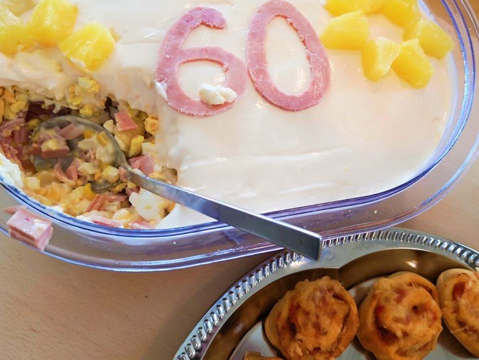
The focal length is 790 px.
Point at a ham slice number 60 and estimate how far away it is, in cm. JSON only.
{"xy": [235, 64], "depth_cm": 46.8}
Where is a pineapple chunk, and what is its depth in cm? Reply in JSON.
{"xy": [53, 19], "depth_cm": 45.7}
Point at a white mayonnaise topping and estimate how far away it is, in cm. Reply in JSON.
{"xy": [248, 128], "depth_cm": 45.8}
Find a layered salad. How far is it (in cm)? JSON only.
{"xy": [208, 77], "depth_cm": 46.4}
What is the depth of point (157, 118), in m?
0.48
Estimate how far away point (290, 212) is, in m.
0.44
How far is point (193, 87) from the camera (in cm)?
46.2
